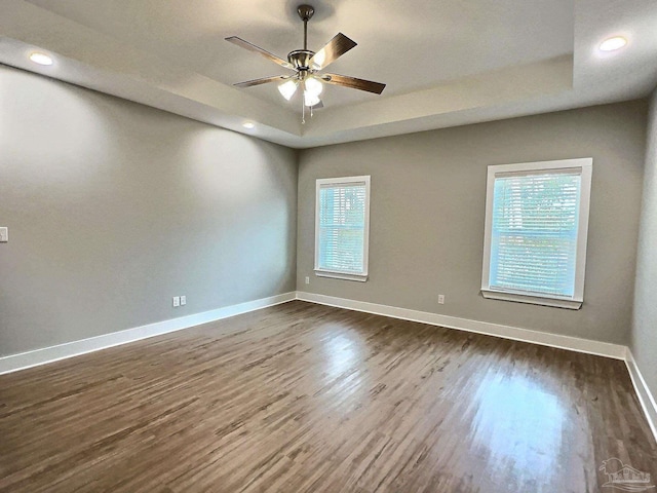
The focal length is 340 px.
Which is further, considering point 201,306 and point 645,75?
point 201,306

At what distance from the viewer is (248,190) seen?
5.12 meters

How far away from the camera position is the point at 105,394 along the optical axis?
2658 mm

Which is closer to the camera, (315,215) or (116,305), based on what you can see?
(116,305)

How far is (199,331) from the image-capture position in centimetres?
426

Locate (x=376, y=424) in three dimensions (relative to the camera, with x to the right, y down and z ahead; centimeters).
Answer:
(33, 122, 233)

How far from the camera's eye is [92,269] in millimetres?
3494

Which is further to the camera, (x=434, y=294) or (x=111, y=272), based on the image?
(x=434, y=294)

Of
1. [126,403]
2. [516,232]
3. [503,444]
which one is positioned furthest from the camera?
[516,232]

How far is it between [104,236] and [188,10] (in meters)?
2.34

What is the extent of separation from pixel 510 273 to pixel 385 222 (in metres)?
1.81

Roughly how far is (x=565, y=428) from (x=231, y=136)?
480 cm

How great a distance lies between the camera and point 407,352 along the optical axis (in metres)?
3.67

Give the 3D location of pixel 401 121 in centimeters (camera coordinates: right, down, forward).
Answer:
(93, -157, 428)

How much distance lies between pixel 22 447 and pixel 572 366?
4455mm

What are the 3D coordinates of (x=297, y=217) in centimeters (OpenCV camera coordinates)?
(-56, -52, 607)

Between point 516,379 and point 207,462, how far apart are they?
265 centimetres

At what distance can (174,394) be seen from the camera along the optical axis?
2684 mm

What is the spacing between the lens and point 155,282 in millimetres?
4047

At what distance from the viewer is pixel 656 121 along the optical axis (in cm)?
284

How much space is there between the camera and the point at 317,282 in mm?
5902

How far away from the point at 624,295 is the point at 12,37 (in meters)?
5.88

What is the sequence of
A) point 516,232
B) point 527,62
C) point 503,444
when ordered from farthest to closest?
point 516,232, point 527,62, point 503,444
